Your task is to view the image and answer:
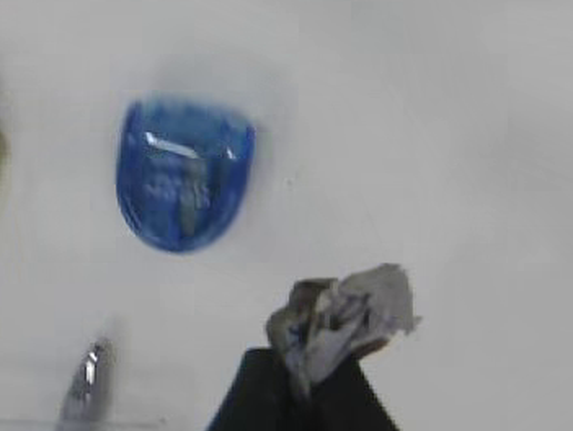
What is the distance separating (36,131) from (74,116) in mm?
12

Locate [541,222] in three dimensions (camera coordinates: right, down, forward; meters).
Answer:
(0.076, 0.002, 0.238)

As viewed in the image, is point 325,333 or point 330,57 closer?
point 325,333

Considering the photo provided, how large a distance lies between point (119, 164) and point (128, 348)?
66mm

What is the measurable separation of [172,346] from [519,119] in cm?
12.7

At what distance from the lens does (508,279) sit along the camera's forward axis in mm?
244

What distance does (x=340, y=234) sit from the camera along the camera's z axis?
243 millimetres

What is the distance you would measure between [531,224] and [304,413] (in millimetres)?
153

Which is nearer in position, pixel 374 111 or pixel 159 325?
pixel 374 111

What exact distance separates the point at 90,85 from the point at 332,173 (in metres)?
0.075

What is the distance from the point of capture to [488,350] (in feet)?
0.823

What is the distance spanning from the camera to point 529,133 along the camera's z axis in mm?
231

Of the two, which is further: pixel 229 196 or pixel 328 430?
pixel 229 196

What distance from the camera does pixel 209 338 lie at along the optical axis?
0.834ft

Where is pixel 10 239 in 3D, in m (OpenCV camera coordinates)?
(-0.084, 0.007, 0.247)

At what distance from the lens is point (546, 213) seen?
23.7 centimetres

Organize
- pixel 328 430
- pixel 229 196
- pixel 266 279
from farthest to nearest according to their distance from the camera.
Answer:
1. pixel 266 279
2. pixel 229 196
3. pixel 328 430

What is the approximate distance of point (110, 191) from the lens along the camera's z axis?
24.2cm

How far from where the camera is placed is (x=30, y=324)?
25.5 centimetres

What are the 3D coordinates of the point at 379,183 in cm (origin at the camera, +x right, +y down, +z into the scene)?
(2.8, -0.9, 23.7)

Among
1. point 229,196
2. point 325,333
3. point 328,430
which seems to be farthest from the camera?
point 229,196

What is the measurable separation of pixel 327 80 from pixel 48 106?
8.1cm

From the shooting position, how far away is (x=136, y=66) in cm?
23.0
